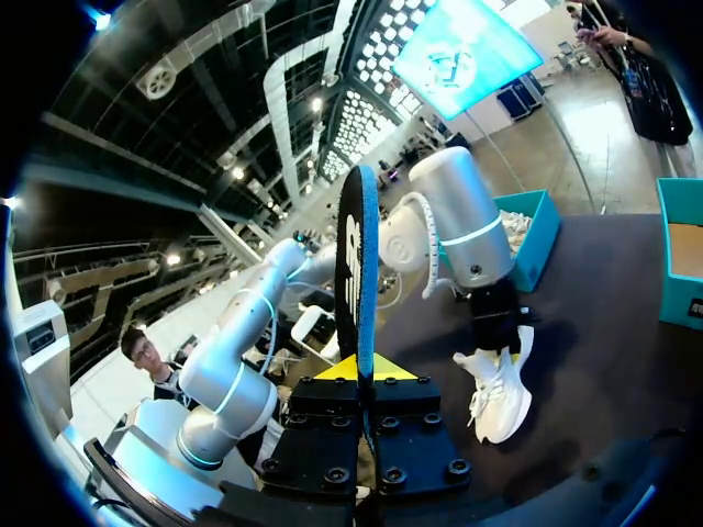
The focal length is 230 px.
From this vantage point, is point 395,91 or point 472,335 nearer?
point 472,335

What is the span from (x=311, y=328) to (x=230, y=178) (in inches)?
204.34

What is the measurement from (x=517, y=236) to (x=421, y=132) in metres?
7.191

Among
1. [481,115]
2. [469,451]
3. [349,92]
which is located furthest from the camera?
[349,92]

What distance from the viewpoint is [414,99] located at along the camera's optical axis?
5.336 meters

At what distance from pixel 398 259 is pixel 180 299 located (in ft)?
25.583

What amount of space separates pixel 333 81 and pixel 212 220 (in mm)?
5225

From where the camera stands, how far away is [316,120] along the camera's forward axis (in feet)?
20.737

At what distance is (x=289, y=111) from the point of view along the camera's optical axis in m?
4.979

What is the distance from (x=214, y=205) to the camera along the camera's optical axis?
17.864 ft

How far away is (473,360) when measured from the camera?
13.19 inches

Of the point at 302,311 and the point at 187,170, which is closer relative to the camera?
the point at 302,311

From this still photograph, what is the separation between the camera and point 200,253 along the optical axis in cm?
595.4

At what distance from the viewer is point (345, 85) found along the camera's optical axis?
18.383 feet

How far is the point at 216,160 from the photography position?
424.8 centimetres

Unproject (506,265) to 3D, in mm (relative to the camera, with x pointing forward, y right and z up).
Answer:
(273, 189, 7)

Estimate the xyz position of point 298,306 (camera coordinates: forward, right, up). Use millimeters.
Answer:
(2972, -918, -491)

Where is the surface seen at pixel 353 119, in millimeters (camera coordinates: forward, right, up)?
(6375, -453, 4914)

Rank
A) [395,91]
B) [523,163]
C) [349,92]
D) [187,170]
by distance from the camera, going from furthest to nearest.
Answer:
[349,92] → [395,91] → [187,170] → [523,163]

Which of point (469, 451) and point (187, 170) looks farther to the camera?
point (187, 170)

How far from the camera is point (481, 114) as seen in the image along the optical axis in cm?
411.2

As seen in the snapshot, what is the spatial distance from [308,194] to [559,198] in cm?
667.2

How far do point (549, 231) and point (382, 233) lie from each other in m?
0.590
